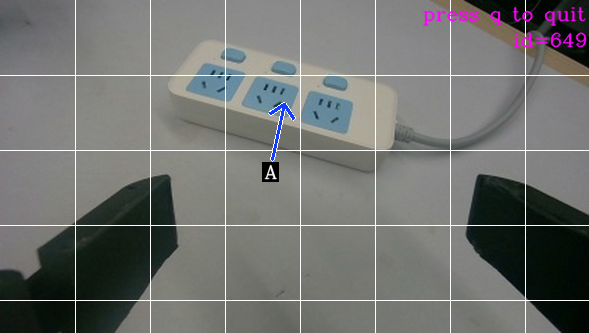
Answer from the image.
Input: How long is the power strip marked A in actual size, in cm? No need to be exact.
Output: 16 centimetres
